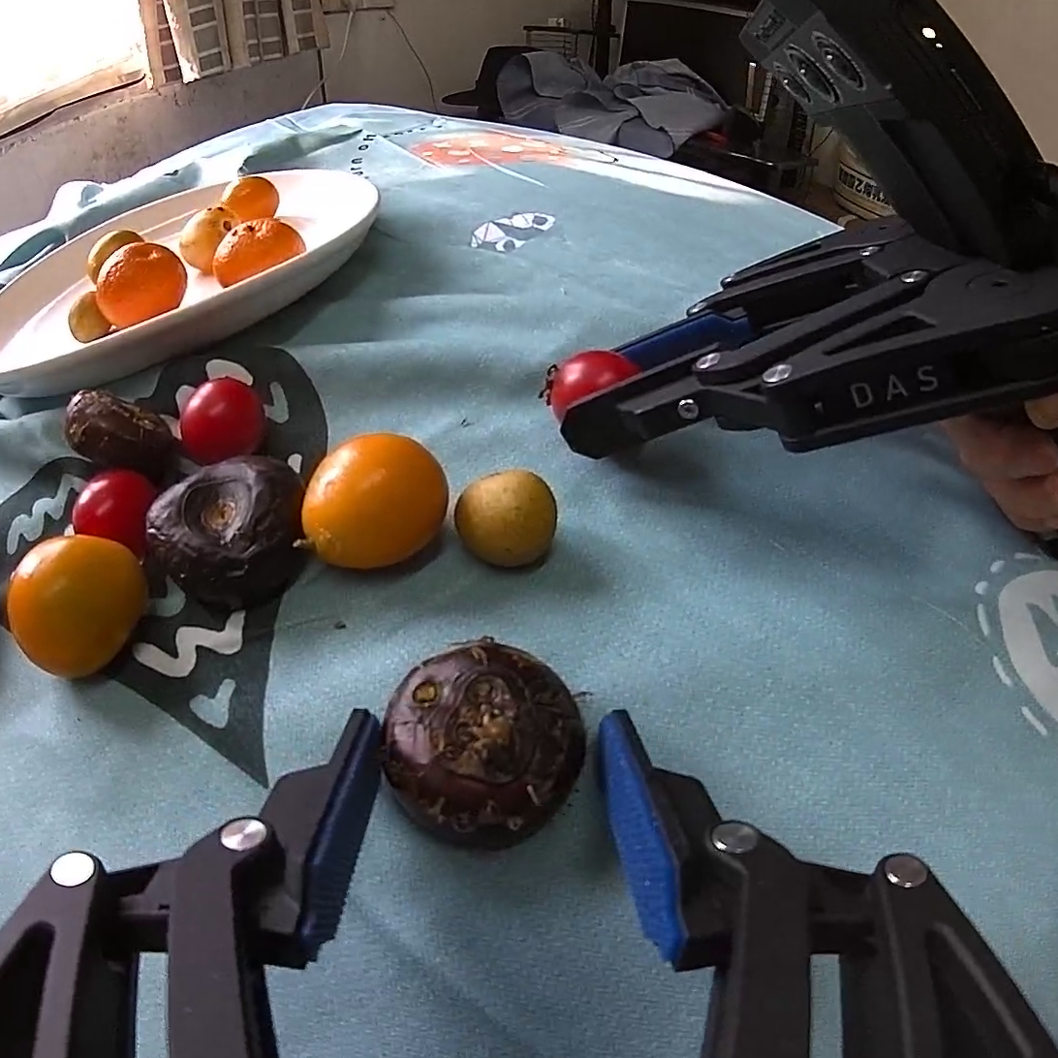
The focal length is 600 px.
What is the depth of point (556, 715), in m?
0.115
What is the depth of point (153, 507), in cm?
14.9
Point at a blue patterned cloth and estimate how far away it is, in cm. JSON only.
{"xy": [779, 636], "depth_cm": 14.3}
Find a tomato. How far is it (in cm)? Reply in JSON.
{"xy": [590, 381], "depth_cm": 16.5}
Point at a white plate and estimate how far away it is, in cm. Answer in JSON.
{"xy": [33, 340], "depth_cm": 24.7}
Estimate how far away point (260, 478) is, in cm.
15.3
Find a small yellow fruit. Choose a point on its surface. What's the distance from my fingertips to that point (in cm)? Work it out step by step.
Where the fingertips would meet: pixel (486, 726), depth ≈ 13.1 cm
Small yellow fruit: pixel (505, 516), depth ≈ 14.8 cm
Ahead = object depth − fingertip depth = 14.8 − 13.1 = 1.7 cm
Right of the fingertips ≈ 0.5 cm
Down from the fingertips ≈ -4.8 cm
Total distance = √(ahead² + right² + down²) = √(1.7² + 0.5² + (-4.8)²) = 5.1 cm
